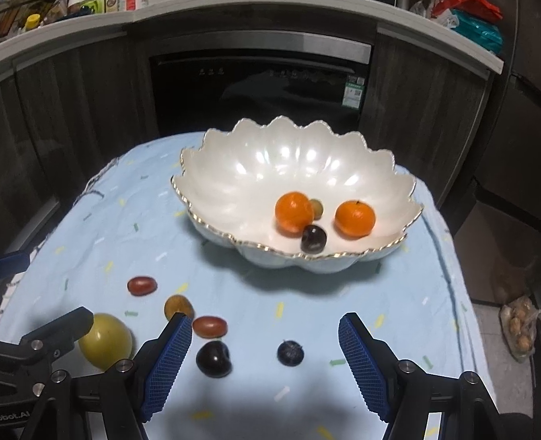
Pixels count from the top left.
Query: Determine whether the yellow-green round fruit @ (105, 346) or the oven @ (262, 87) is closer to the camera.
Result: the yellow-green round fruit
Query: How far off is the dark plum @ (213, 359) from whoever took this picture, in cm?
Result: 15.7 cm
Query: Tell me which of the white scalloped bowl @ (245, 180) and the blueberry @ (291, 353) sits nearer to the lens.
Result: the blueberry
